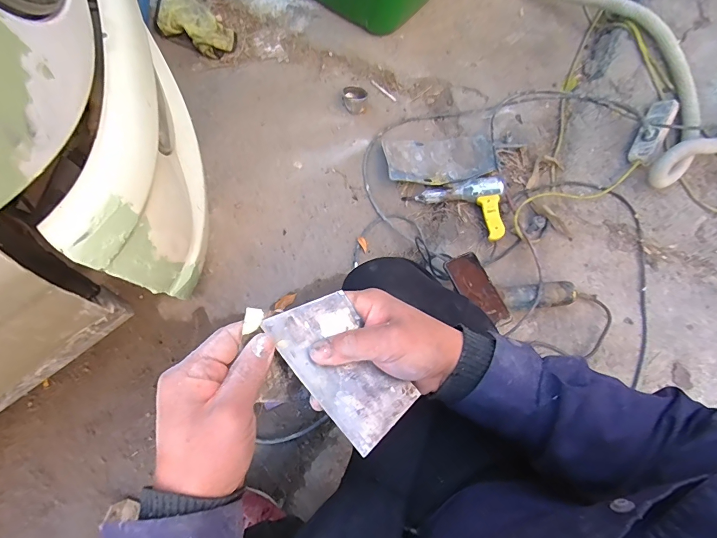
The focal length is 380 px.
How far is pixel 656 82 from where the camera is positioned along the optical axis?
0.996 m

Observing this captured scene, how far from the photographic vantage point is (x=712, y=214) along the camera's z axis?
904 mm

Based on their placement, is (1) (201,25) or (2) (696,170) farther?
(1) (201,25)

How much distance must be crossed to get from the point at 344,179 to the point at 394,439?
72.4 cm

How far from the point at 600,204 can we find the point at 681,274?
0.781ft

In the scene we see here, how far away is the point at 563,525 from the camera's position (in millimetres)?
213

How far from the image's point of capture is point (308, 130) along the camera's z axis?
102.3 cm

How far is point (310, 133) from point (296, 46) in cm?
30.2

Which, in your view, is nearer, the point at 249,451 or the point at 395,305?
the point at 249,451

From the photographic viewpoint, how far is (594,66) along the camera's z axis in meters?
1.068

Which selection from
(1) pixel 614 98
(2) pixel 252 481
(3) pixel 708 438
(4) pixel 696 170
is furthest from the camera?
(1) pixel 614 98

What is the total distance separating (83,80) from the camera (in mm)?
305

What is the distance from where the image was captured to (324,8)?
3.738ft

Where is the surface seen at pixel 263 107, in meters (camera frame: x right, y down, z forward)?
(-0.257, -0.438, 1.045)

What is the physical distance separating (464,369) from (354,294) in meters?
0.116

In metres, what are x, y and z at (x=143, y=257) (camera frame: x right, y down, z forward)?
(-0.220, -0.011, 0.392)

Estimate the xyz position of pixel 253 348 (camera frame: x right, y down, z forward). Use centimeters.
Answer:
(-8.1, 6.2, 29.5)

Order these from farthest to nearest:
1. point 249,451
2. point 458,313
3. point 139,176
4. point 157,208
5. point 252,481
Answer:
point 252,481 > point 458,313 > point 157,208 > point 139,176 > point 249,451

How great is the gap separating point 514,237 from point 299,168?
1.839ft

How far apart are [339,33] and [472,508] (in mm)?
1199

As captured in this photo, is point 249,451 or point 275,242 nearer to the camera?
point 249,451

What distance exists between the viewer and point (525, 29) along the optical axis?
114.7cm

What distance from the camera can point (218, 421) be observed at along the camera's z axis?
25.4 centimetres
